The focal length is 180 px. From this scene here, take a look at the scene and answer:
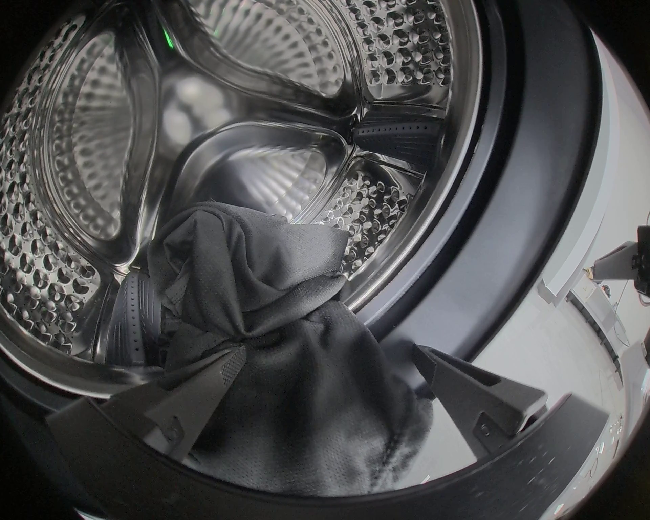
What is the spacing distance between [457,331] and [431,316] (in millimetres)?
18

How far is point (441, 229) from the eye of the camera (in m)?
0.101

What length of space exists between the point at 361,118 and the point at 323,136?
0.081 metres

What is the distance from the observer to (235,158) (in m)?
0.196

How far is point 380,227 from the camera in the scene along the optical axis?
24.6 centimetres

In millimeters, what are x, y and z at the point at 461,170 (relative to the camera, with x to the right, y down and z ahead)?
(89, -58, 89)

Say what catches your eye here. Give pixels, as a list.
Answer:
- dark garment [270, 325]
- steel drum [89, 170]

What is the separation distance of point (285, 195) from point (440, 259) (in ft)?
0.879

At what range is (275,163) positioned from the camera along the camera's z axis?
24.3 cm

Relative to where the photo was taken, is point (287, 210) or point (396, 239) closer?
point (396, 239)

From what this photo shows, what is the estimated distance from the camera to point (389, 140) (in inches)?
7.75

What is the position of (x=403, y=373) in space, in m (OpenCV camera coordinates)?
(0.047, 0.069, 0.089)

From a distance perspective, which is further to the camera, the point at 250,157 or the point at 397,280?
the point at 250,157

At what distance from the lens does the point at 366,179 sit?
27.7 cm

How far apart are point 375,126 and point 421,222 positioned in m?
0.180

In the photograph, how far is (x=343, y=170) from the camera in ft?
1.013

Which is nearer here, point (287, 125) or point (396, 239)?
point (396, 239)

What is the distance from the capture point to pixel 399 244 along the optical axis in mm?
120
